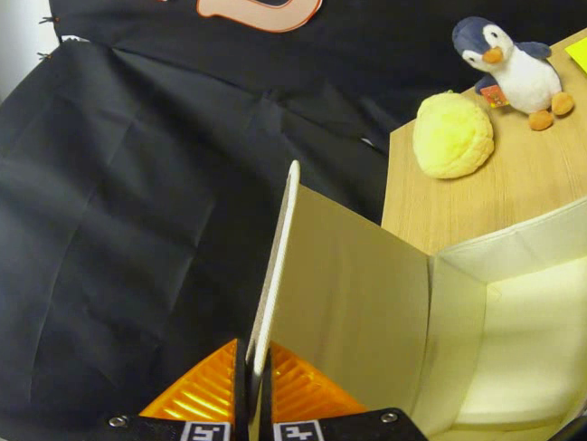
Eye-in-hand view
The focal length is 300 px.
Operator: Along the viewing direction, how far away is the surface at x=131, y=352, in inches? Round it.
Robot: Close to 27 in.
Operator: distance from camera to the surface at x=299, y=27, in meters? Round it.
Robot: 0.64 m or so.
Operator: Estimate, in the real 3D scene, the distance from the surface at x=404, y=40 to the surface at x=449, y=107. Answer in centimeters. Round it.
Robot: The distance is about 32 cm.
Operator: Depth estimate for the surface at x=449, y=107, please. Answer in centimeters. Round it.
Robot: I'd estimate 44 cm.
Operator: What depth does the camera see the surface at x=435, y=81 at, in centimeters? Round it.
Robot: That's 68 cm.
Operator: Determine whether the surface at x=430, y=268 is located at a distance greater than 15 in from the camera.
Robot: No
